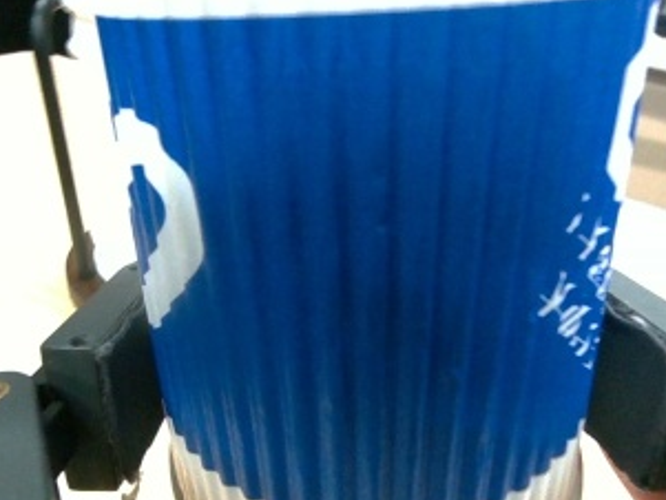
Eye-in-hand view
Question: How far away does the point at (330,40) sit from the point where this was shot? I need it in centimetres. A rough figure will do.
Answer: about 4 cm

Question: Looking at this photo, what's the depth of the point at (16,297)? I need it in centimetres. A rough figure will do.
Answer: about 22 cm

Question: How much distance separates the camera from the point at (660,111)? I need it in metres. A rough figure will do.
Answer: about 1.31 m

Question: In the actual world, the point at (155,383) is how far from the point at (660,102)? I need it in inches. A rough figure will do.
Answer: about 62 in

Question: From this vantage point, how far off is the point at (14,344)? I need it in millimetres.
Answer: about 196 mm

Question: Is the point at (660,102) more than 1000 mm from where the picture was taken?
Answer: yes

